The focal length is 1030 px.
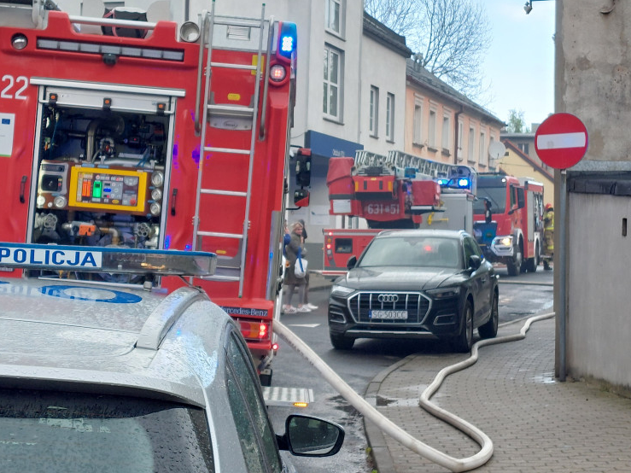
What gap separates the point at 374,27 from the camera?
37876 millimetres

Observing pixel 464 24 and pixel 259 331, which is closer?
pixel 259 331

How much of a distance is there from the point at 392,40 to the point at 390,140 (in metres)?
3.81

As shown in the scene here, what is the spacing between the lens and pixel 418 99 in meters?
44.8

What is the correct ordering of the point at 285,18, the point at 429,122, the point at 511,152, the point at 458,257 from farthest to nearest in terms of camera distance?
the point at 511,152 > the point at 429,122 > the point at 285,18 > the point at 458,257

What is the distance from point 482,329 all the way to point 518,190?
18.3 m

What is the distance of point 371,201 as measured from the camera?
2480 cm

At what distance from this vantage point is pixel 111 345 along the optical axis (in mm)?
2215

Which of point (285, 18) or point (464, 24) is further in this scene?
point (464, 24)

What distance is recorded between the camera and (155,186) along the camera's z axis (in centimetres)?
847

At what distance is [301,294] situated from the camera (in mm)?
20555

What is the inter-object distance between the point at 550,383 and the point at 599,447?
10.6ft

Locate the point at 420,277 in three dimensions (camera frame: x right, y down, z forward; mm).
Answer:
(1436, 555, 14186)

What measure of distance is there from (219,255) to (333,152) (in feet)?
80.6

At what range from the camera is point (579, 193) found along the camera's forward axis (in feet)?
36.9

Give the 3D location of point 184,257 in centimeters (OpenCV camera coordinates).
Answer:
(-41, 7, 325)

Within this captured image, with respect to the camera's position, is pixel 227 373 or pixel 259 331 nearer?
pixel 227 373

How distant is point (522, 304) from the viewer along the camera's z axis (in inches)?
914

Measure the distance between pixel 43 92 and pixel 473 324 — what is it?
790 cm

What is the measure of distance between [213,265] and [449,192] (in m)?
25.0

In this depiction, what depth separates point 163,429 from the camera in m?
2.01

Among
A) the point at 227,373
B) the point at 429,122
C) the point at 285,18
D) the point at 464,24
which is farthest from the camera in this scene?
the point at 464,24

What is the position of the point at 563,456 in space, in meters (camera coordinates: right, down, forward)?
(1.76, 1.56, 7.40)
